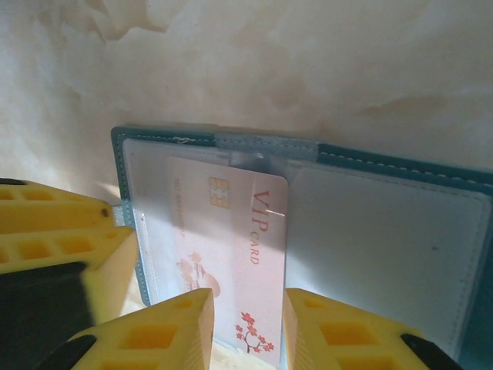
Input: Which way, up or down in the wrist camera picture, should the jaws move so they point straight at the card holder at (x=389, y=234)?
a. down b. up
Output: b
Input: How far is the card holder at (x=389, y=234) from where the picture was taken?
a. 2.3 cm b. 19.6 cm c. 4.7 cm d. 9.6 cm
Output: d
Input: How far left/right must the TCP travel to sit in line with the pale credit card at (x=228, y=210)? In cm, please.
Output: Left by 0.8 cm
Input: Does reaching the card holder at (x=389, y=234) mean moving the hand left or right?
a. right b. left
Output: a
